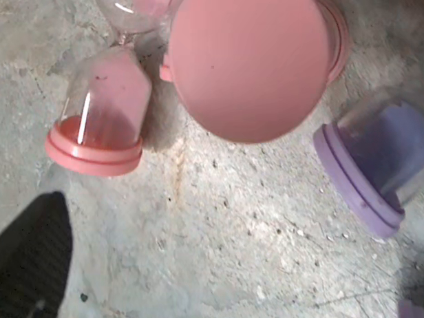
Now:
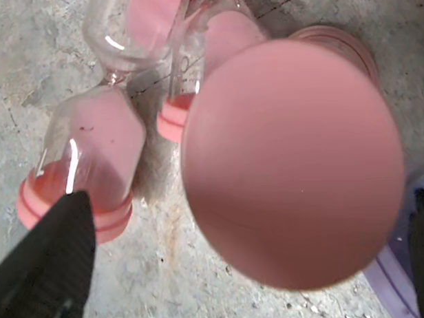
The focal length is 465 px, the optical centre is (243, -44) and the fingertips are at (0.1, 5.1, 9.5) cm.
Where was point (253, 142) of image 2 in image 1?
[220, 42]
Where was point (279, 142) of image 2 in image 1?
[240, 35]
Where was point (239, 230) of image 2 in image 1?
[213, 108]
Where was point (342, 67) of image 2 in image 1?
out of view
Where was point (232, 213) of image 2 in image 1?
[208, 96]
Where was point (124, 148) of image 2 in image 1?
[133, 96]
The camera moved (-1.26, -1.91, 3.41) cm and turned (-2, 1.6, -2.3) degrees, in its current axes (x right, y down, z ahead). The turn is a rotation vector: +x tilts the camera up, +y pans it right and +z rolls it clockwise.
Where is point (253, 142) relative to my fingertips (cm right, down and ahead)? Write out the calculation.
Same point in image 1: (220, 42)
Lens distortion: small
Without the rotation = (220, 42) rotated by (2, -1.6, 2.3) degrees = (204, 24)
Disparity in y = 24 - 142 = -118 px
Pixels from centre = 24 - (-44) = 68 px
Depth = (focal length · move down - pixels from centre · move ahead) / disparity = (465 · (-1.91) - 68 · 3.41) / (-118) = (-888.15 - 231.88) / (-118) = -1120.03 / (-118) = 9.5 cm
Right of the camera ≈ 0.2 cm
Down from the camera ≈ 3.5 cm
Offset = (right, down, depth) - fingertips = (0.2, 3.5, 9.5) - (0.1, 5.1, 9.5) = (0.1, -1.6, 0.0) cm
Would the fingertips close on that exact spot? maybe
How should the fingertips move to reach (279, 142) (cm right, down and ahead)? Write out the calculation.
Same point in image 1: (240, 35)
Lens distortion: small
Without the rotation = (240, 35) rotated by (2, -1.6, 2.3) degrees = (224, 18)
Disparity in y = 18 - 142 = -124 px
Pixels from centre = 18 - (-44) = 62 px
Depth = (focal length · move down - pixels from centre · move ahead) / disparity = (465 · (-1.91) - 62 · 3.41) / (-124) = (-888.15 - 211.42) / (-124) = -1099.57 / (-124) = 8.9 cm
Right of the camera ≈ 0.7 cm
Down from the camera ≈ 3.3 cm
Offset = (right, down, depth) - fingertips = (0.7, 3.3, 8.9) - (0.1, 5.1, 9.5) = (0.6, -1.8, -0.6) cm
Would the fingertips close on that exact spot? no
